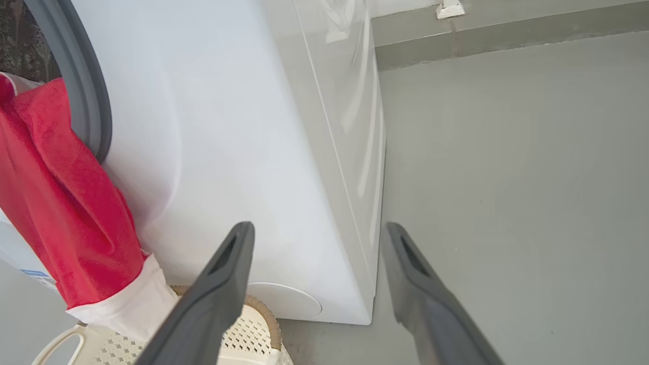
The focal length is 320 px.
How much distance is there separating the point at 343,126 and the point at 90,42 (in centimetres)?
20.4

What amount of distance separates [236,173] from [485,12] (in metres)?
0.91

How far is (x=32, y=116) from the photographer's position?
25.7 cm

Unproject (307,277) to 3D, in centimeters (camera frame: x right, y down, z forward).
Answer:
(-1.9, 10.0, 33.5)

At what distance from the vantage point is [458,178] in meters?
0.57

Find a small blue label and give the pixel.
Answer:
(42, 279)

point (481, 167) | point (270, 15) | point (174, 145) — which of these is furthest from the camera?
point (481, 167)

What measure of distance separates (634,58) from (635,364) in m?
0.65

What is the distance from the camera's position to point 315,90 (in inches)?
8.80

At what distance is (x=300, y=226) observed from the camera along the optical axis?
27.1 centimetres

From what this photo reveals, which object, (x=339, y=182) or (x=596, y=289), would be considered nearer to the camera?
(x=339, y=182)

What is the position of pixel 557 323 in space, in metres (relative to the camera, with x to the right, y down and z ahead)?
(0.267, 0.162, 0.376)

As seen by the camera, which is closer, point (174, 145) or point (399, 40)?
point (174, 145)

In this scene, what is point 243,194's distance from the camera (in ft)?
0.83

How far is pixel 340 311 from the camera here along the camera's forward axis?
0.38 meters

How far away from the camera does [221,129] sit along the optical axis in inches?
8.16

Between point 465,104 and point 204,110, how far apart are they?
0.65m

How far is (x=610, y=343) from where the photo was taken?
0.35 m
